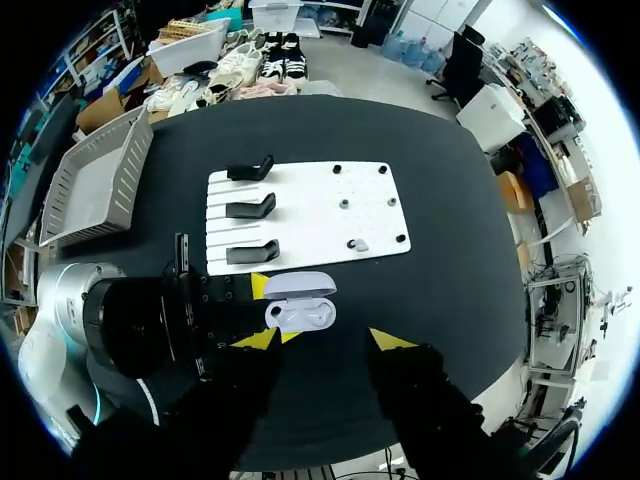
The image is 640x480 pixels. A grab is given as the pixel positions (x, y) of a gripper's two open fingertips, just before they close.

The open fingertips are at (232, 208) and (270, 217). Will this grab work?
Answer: No

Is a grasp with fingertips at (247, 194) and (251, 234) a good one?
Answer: Yes

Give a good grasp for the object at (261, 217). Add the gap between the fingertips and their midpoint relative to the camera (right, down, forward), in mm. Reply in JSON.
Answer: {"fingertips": [[250, 199], [253, 228]], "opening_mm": 42, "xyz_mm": [-97, -51, 270]}

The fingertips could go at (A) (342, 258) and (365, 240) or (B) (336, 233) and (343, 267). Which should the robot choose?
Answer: A

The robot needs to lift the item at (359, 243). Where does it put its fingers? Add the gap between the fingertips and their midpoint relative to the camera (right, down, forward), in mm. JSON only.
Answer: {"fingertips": [[354, 233], [354, 262]], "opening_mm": 40, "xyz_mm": [41, -4, 286]}

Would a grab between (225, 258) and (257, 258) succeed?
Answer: No

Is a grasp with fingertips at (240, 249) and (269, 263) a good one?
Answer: No

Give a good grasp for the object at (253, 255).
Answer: [[253, 240], [257, 272]]

